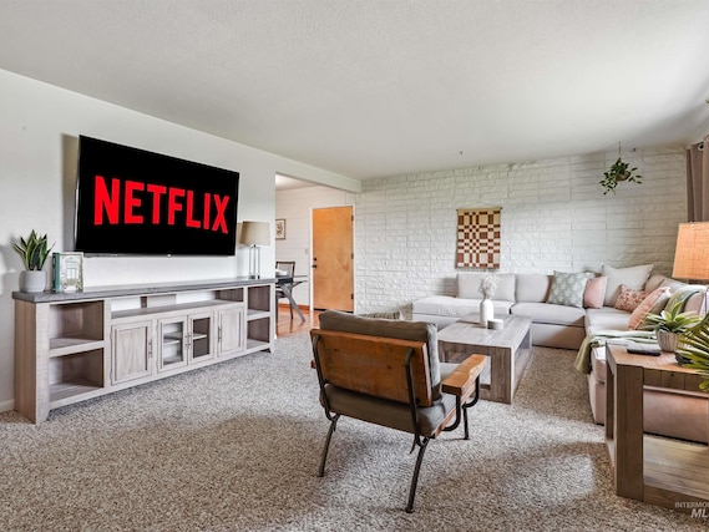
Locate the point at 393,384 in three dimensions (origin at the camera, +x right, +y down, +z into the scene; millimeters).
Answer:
(158, 493, 1652)

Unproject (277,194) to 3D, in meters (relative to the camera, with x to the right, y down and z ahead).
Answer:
(-1.50, -1.37, 7.53)

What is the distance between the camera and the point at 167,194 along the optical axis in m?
3.30

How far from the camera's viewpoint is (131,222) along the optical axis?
3.07 metres

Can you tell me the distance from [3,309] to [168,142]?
185cm

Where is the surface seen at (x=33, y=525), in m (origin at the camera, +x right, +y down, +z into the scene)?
(-1.24, 1.00, 1.46)

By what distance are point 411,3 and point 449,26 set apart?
299 millimetres

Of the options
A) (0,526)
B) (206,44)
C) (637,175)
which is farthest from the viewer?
(637,175)

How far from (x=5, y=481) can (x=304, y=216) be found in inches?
233

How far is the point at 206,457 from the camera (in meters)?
2.00

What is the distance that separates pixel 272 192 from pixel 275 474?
11.2 feet

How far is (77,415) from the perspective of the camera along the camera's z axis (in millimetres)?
2473

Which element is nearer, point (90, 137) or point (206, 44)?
point (206, 44)

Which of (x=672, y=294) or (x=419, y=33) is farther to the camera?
(x=672, y=294)

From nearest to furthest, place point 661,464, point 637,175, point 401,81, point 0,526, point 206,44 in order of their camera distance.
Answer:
point 0,526 < point 661,464 < point 206,44 < point 401,81 < point 637,175

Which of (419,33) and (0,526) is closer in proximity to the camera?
(0,526)

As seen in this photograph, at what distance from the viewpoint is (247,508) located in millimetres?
1601

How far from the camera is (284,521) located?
153 cm

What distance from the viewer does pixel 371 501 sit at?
5.48 ft

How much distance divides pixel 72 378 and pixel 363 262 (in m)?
4.45

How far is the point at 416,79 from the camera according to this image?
270cm

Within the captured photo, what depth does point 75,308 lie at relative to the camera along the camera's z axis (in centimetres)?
285

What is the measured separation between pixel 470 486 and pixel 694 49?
108 inches
